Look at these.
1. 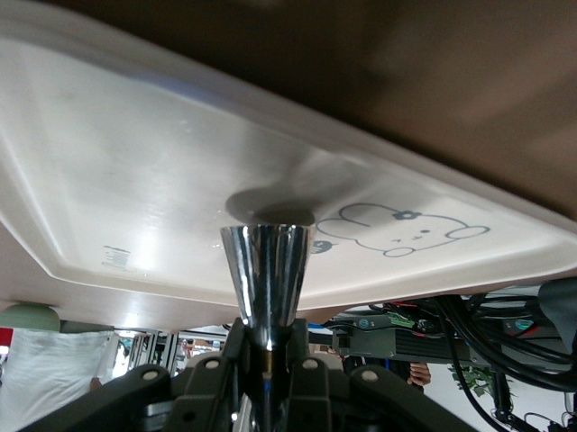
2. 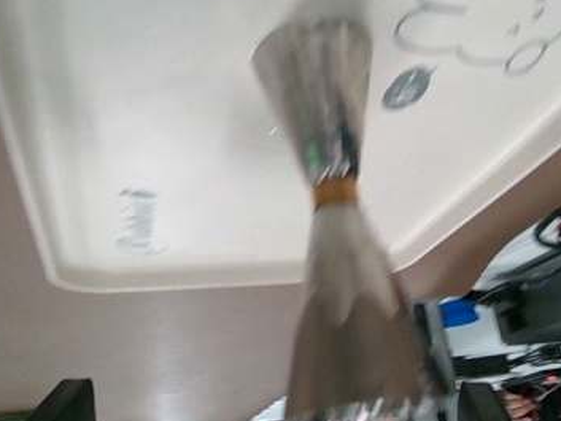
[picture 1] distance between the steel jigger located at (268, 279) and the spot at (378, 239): 0.07 m
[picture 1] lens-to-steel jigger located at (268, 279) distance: 0.13 m
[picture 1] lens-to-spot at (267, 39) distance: 0.07 m
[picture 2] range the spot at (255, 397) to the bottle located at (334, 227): 0.95 m
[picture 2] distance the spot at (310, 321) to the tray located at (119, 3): 0.10 m
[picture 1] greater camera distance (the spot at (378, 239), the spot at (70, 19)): the spot at (378, 239)
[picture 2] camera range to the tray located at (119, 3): 0.18 m
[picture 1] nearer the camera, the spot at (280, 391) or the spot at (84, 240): the spot at (280, 391)
